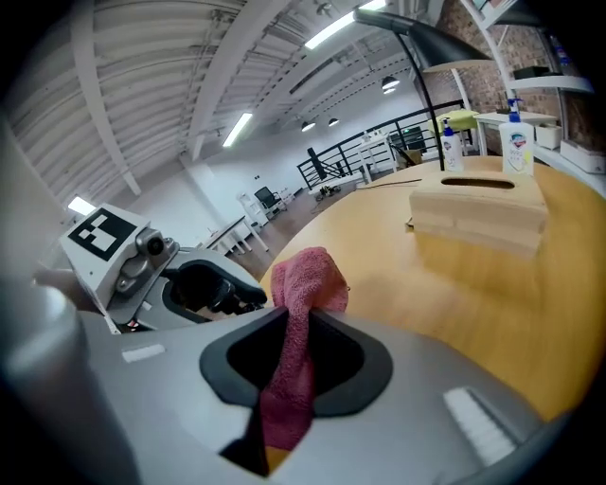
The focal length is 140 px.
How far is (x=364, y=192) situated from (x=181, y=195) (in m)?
4.055

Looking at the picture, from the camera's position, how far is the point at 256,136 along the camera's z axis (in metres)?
4.173

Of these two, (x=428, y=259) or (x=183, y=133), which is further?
(x=183, y=133)

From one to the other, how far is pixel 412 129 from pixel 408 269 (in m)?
4.405

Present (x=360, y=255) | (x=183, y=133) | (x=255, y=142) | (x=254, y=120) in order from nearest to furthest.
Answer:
(x=360, y=255), (x=183, y=133), (x=254, y=120), (x=255, y=142)

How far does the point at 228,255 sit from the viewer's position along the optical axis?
362.9 cm

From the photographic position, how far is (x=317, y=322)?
8.4cm

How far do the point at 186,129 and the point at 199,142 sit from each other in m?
0.441

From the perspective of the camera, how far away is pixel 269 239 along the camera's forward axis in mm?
3021

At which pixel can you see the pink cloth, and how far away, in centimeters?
(300, 284), 10.6 centimeters

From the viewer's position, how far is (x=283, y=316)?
0.090m

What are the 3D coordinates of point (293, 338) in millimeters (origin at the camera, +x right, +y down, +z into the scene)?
(-5, 73, 92)

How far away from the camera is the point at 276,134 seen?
15.175ft

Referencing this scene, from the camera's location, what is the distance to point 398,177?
1.554 ft

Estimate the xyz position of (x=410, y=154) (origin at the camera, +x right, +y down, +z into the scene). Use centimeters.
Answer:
(194.6, -147.7, 194.5)

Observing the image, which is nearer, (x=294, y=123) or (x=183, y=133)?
(x=183, y=133)

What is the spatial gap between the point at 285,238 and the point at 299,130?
5126 mm

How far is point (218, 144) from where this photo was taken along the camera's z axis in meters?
3.421
